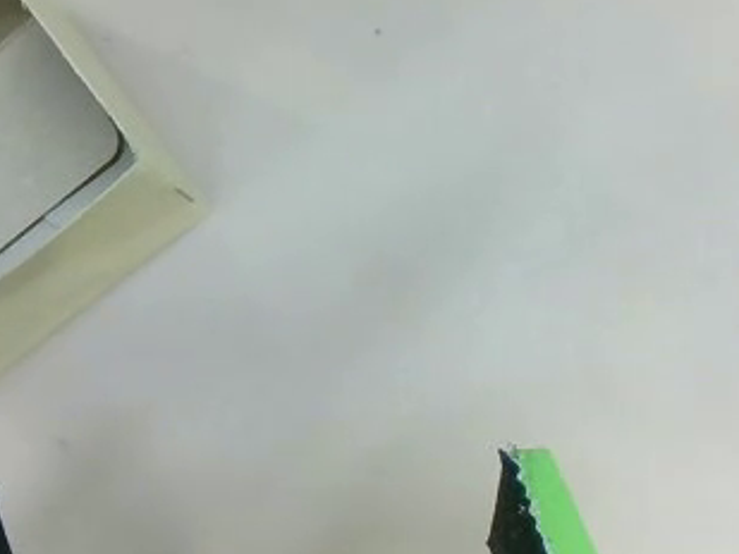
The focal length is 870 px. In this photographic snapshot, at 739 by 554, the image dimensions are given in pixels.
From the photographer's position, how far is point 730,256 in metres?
0.242

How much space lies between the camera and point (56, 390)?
0.776 feet

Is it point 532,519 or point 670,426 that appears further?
point 670,426

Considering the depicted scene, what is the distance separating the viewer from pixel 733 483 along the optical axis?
239 mm

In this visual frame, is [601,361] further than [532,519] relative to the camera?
Yes

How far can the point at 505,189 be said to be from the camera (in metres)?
0.242

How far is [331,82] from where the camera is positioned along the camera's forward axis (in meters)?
0.242

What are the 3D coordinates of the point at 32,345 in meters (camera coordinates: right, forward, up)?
(-0.096, 0.234, -0.020)

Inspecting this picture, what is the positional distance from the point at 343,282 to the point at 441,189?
3.8 cm

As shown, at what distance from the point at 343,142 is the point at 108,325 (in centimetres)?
8.4

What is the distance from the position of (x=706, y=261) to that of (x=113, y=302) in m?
0.172

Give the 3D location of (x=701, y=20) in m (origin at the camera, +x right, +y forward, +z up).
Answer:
(0.104, 0.246, 0.077)

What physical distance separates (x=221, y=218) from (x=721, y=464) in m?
0.162

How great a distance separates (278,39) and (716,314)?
150 mm

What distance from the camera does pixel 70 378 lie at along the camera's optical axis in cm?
23.7

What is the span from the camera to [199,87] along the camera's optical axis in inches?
9.52

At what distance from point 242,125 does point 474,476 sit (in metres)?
0.118

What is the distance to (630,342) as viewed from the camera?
0.788ft

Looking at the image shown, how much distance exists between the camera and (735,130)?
0.244 m

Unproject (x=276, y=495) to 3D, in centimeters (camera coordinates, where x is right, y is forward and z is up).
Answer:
(-2.5, 23.6, -6.1)
